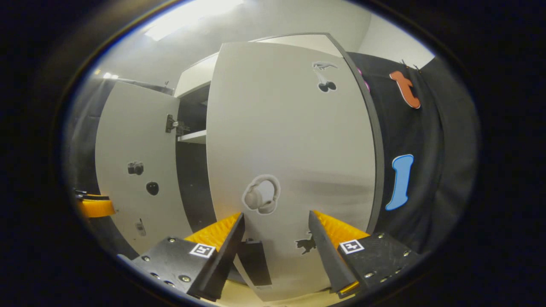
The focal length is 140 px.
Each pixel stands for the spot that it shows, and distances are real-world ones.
Any idea how far the point at (178, 185) is from the point at (188, 169)?

about 0.081m

Any idea how far the point at (181, 175) is from the point at (205, 183)?

about 0.124m

Any idea how far the point at (172, 100) is from the point at (213, 235)?

about 0.428m

In this picture, how far from the camera is the point at (205, 183)?

about 0.465m

What is the depth value of the point at (188, 169)?

about 0.387m

